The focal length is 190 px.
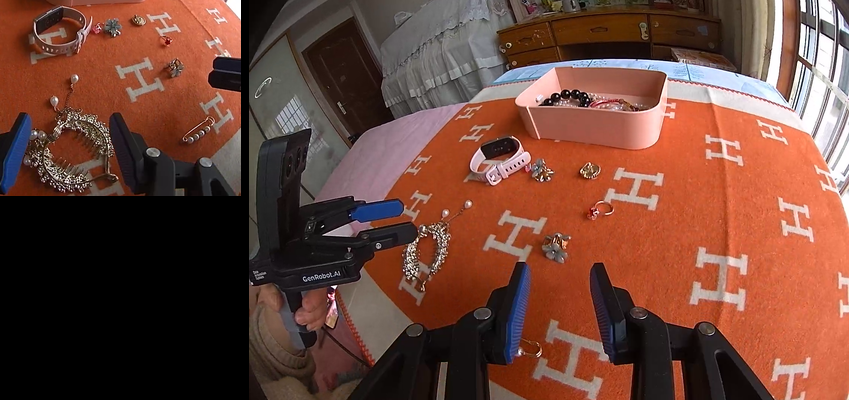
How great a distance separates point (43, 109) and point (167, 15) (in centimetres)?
24.1

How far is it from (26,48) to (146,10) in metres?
0.191

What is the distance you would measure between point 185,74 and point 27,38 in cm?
20.2

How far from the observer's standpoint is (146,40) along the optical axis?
23.7 centimetres

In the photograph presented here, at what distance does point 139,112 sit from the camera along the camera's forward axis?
0.189 metres

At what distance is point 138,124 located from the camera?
0.183 meters

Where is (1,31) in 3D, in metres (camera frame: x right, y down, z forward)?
(-0.142, -0.078, 0.181)

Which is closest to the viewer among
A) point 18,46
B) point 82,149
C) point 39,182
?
point 39,182

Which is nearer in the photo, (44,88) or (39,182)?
(39,182)

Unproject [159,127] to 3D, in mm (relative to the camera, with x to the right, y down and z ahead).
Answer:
(40, 31, 188)

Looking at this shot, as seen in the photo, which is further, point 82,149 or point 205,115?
point 205,115

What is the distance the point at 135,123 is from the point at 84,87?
6.3 cm

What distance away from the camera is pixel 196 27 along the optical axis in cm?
28.9

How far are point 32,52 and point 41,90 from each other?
0.049 m

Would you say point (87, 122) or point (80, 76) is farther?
point (80, 76)

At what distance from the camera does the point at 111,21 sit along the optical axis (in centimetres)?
21.5

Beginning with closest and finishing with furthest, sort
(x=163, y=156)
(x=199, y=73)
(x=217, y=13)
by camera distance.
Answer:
(x=163, y=156) → (x=199, y=73) → (x=217, y=13)

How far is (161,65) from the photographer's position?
0.226m

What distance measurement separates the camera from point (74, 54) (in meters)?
0.197

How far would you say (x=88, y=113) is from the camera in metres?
0.173

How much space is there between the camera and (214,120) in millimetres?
208

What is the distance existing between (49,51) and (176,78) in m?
0.152

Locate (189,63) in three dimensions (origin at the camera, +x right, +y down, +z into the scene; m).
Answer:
(0.096, -0.042, 0.242)
